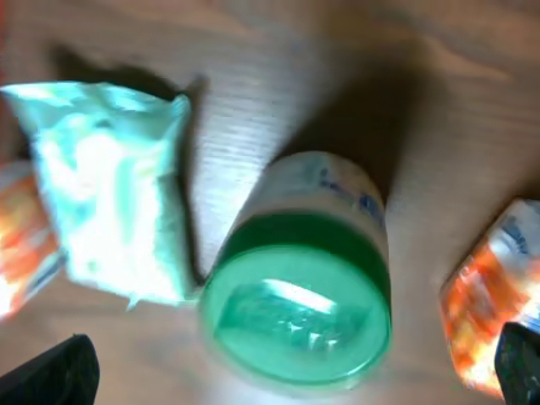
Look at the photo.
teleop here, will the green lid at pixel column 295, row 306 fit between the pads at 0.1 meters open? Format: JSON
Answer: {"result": true}
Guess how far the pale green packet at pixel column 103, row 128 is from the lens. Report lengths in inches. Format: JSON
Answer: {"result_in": 7.1}
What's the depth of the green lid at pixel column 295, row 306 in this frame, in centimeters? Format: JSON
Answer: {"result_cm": 13.5}
